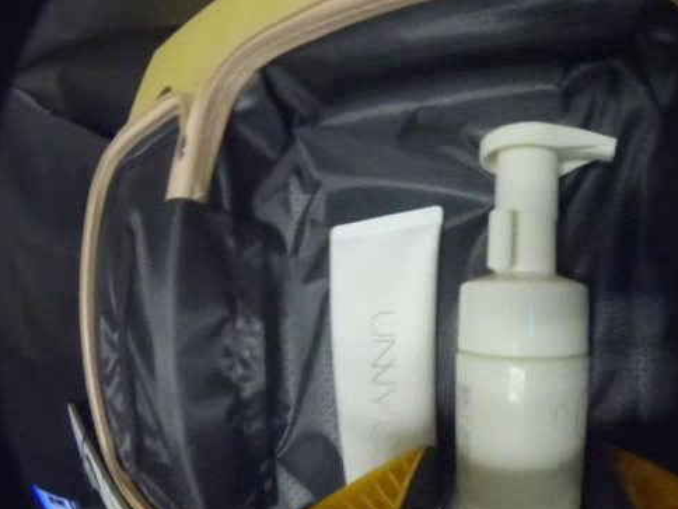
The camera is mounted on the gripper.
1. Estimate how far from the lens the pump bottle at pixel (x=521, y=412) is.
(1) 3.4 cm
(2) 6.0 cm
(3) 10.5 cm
(3)
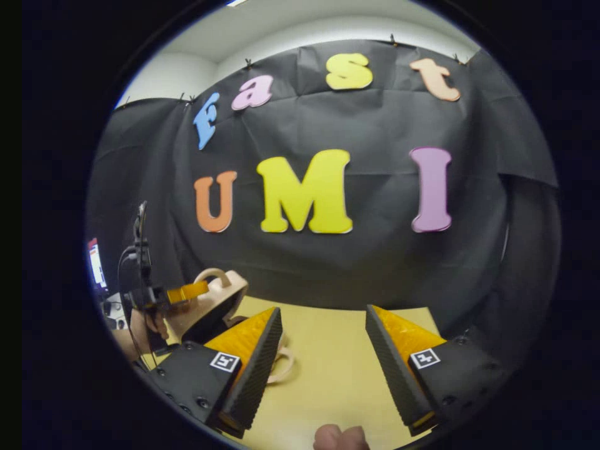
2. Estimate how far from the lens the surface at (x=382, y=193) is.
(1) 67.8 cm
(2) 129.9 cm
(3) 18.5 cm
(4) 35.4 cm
(1)
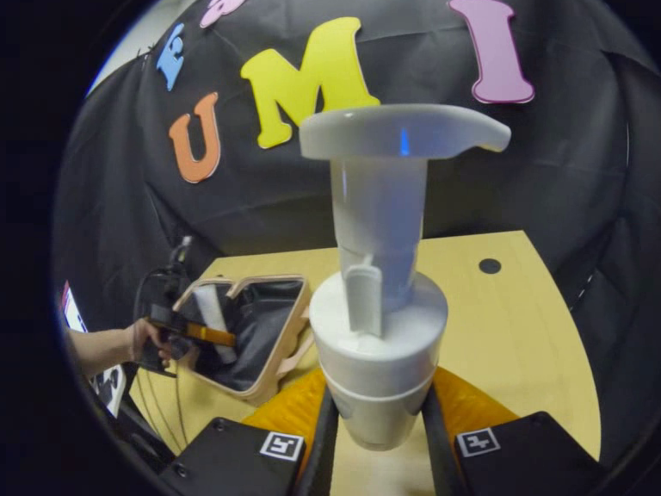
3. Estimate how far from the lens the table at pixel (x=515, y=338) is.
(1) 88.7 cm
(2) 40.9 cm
(2)
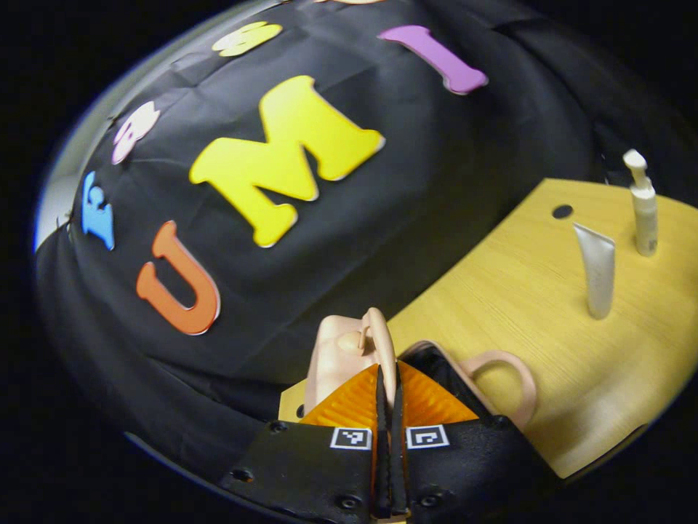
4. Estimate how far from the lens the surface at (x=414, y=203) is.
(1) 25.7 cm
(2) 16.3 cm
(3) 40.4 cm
(3)
